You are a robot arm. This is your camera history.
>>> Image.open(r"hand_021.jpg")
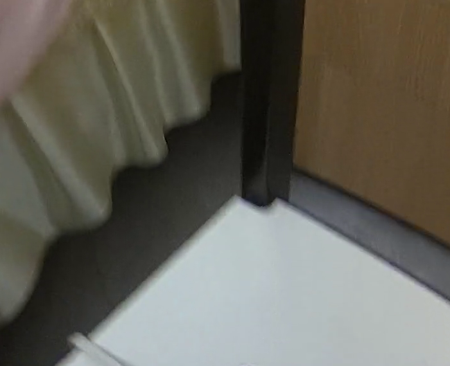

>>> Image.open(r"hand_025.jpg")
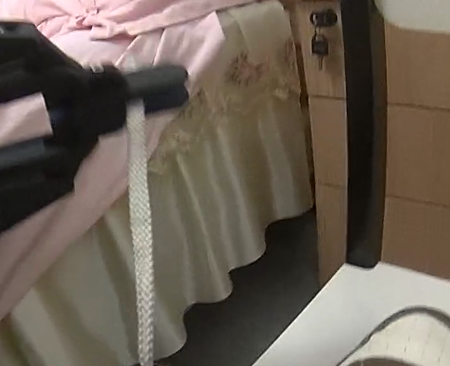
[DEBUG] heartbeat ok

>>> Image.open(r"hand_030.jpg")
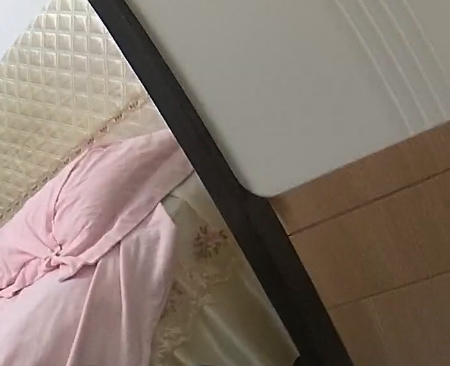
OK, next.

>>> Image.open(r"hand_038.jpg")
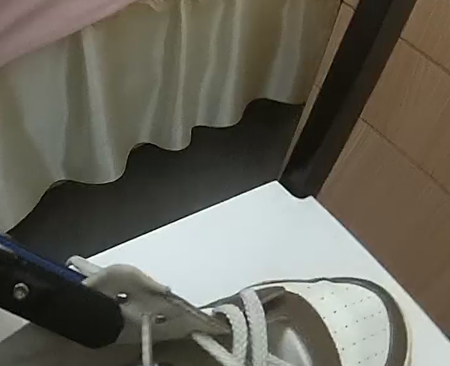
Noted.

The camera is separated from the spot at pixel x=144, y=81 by 63.1 centimeters.
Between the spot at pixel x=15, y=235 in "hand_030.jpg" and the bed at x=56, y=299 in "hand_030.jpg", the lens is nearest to the bed at x=56, y=299 in "hand_030.jpg".
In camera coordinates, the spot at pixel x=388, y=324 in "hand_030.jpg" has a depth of 72.2 centimeters.
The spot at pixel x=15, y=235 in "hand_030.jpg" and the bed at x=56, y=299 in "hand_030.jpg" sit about 27.4 centimeters from each other.
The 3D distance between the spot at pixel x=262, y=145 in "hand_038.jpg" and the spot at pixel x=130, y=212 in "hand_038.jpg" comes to 34.3 centimeters.
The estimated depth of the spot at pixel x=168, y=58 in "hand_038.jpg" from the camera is 63.0 centimeters.
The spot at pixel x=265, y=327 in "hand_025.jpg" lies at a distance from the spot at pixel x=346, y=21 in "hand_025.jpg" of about 67.9 centimeters.
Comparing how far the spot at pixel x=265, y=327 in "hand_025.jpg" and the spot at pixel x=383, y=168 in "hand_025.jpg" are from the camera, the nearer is the spot at pixel x=383, y=168 in "hand_025.jpg".
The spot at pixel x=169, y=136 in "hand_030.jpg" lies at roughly 92.4 centimeters from the camera.
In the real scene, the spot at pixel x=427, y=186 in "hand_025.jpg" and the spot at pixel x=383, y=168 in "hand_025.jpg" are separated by 33.8 centimeters, point to point.
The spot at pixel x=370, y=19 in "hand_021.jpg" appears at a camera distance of 53.0 centimeters.
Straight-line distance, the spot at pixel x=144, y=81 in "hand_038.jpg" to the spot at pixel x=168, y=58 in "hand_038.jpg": 4.5 centimeters.
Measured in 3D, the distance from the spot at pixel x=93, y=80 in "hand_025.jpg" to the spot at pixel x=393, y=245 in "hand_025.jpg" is 65.4 centimeters.
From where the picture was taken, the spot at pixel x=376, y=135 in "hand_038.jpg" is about 67.3 centimeters away.
